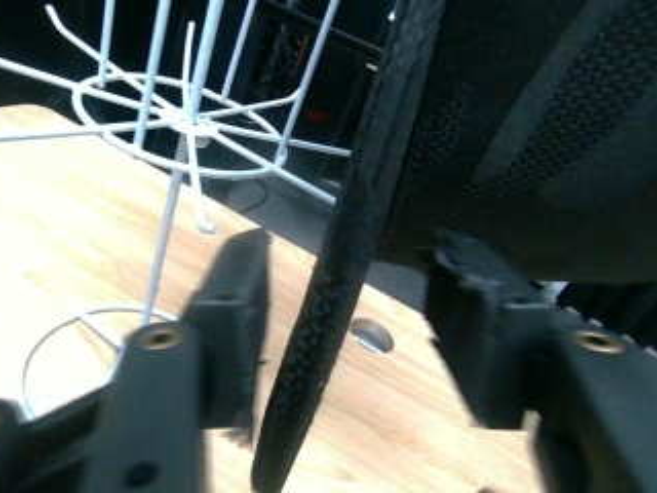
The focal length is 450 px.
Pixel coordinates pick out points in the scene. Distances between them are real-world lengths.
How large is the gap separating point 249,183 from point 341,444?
178.3 cm

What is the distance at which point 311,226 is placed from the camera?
1.97m

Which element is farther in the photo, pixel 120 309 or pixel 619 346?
pixel 120 309

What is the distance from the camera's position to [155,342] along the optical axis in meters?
0.07

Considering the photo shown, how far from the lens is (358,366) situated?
0.42m

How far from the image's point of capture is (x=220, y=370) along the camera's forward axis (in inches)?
2.91

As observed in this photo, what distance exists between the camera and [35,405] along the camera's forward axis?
273 millimetres

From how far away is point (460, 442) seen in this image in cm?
39.5

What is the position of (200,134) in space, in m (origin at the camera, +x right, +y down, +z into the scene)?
(-0.062, -0.054, 0.212)

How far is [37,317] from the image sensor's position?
327 millimetres

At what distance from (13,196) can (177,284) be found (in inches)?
7.50

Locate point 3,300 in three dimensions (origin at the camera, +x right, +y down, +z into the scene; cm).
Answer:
(-24.9, 4.2, 32.6)

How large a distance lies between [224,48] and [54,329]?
1391 millimetres

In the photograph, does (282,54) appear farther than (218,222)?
Yes

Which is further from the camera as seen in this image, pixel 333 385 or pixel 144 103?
pixel 333 385

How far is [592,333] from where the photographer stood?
7.2cm

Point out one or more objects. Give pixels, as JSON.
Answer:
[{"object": "bag", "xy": [567, 132]}, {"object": "strap", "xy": [337, 268]}]

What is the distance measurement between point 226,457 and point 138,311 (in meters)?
0.14
